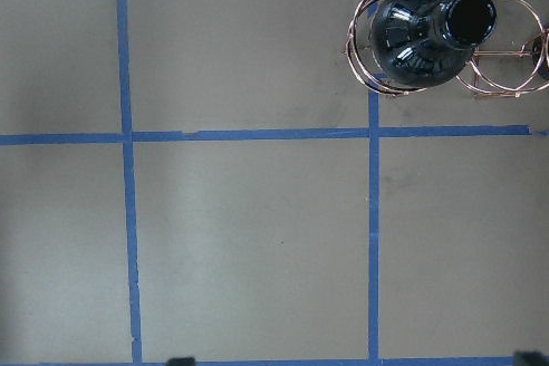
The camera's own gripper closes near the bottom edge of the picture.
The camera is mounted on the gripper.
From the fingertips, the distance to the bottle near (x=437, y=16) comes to 18.0 centimetres.
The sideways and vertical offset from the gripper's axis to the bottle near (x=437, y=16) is 5.1 centimetres right and 12.6 centimetres up.
